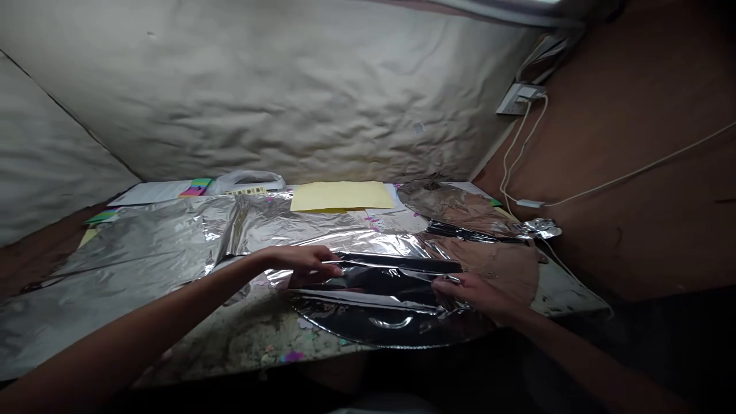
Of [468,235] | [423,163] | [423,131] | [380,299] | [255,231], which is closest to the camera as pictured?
[380,299]

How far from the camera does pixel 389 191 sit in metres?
0.640

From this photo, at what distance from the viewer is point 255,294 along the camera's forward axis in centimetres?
33.1

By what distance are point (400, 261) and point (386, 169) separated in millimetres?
439

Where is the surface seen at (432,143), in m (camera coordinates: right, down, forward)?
(0.241, -0.278, 0.595)

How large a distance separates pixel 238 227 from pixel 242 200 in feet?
0.432

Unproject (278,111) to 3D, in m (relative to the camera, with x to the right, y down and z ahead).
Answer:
(-0.209, -0.321, 0.460)

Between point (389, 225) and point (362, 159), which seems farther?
point (362, 159)

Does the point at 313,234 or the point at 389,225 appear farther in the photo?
the point at 389,225

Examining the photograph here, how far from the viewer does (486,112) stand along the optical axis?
1.767 feet

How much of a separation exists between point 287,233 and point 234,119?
41.6 cm

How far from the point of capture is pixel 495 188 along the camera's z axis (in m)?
0.655

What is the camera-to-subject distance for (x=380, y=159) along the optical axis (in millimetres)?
618

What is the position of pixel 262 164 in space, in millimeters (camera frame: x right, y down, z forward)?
(-316, -182, 585)

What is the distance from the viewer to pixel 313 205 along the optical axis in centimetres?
55.0

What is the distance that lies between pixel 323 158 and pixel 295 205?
223 millimetres

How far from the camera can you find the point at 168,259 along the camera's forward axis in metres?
0.376

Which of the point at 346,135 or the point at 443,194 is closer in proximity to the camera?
the point at 346,135

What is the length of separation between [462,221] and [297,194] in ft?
1.768

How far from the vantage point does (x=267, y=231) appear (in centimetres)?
46.1

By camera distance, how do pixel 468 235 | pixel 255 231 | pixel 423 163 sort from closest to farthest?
pixel 255 231
pixel 468 235
pixel 423 163

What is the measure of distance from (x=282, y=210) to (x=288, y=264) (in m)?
0.302

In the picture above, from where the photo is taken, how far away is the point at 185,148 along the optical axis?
502mm
